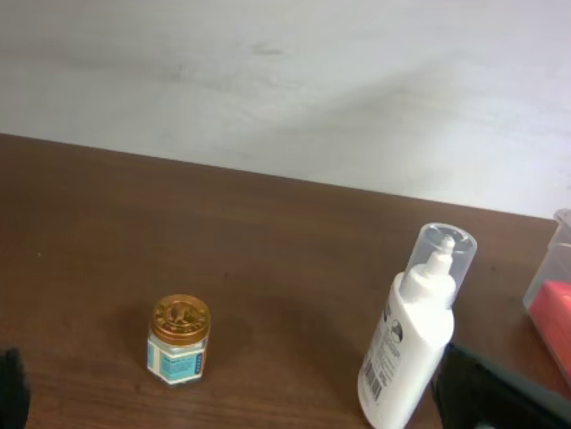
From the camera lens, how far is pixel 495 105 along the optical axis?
1.939 feet

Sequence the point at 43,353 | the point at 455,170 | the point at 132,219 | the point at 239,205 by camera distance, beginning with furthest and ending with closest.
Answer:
the point at 455,170 → the point at 239,205 → the point at 132,219 → the point at 43,353

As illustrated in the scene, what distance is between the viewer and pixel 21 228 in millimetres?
411

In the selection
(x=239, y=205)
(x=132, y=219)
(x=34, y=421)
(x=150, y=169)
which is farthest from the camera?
(x=150, y=169)

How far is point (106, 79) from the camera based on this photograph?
22.96 inches

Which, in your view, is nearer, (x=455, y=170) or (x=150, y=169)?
(x=150, y=169)

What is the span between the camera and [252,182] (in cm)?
60.7

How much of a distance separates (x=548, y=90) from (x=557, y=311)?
32.2 cm

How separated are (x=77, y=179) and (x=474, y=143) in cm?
53.9

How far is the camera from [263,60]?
57.0cm

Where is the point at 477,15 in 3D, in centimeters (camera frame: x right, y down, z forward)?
(23.0, -24.1, 54.1)

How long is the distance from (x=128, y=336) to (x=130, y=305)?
0.037 meters

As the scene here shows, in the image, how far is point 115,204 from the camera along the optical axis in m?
0.485

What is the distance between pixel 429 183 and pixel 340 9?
274 millimetres

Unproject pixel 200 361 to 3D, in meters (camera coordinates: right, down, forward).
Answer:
(-0.058, 0.100, 0.282)

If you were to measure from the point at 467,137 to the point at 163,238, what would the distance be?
43.3cm

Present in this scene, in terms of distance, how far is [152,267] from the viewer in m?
0.395

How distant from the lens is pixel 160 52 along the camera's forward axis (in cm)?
56.6

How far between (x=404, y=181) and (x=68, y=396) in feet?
1.719

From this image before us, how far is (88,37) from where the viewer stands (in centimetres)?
55.8

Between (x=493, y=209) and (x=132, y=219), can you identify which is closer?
(x=132, y=219)

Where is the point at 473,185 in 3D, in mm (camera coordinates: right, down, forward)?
(269, -42, 646)

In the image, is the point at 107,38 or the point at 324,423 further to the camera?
the point at 107,38
